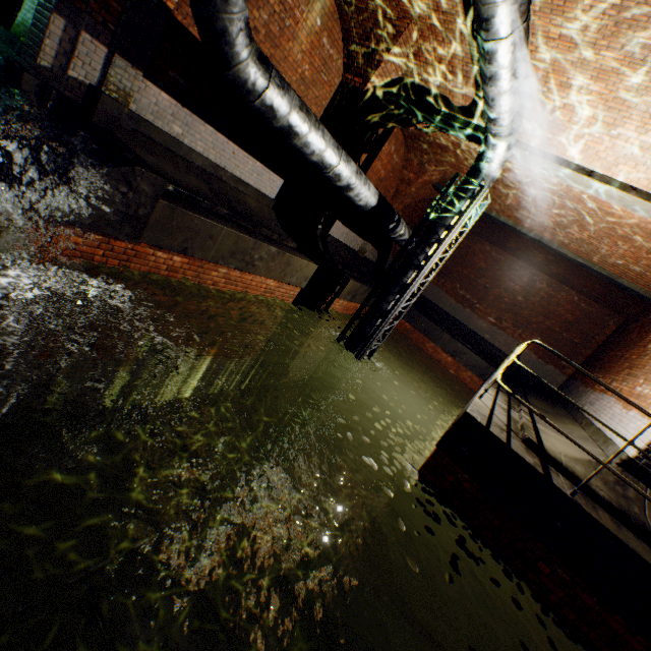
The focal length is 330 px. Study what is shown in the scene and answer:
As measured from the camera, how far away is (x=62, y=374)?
5223mm

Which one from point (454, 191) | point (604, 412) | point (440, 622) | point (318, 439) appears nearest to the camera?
point (440, 622)

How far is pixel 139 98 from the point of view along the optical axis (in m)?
5.55

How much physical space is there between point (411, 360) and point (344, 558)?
10507 millimetres

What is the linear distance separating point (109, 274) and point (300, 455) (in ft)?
24.3

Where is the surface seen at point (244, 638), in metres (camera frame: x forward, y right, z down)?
(5.03, -1.25, 4.83)

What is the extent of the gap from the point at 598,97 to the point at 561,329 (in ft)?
38.4

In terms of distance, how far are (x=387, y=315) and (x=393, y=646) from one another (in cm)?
565

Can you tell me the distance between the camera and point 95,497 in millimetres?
5586

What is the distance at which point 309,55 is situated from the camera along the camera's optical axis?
23.4 ft

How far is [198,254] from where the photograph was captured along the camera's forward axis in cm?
552

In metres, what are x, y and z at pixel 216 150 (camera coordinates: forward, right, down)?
(7.00, -2.35, -3.77)

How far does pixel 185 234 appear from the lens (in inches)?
201

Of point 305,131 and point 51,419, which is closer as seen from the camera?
point 305,131

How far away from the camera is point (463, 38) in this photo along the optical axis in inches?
217

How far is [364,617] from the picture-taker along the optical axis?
16.9 ft

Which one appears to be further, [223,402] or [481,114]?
[223,402]

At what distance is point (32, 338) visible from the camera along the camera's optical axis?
4.54 m

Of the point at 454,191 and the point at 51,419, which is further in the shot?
the point at 454,191

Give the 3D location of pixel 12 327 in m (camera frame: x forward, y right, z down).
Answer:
(4.28, -4.11, 0.02)

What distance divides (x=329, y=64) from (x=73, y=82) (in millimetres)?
5327

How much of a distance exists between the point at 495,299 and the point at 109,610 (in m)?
16.4

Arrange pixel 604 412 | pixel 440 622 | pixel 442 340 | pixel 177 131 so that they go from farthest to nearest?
pixel 442 340 → pixel 604 412 → pixel 177 131 → pixel 440 622
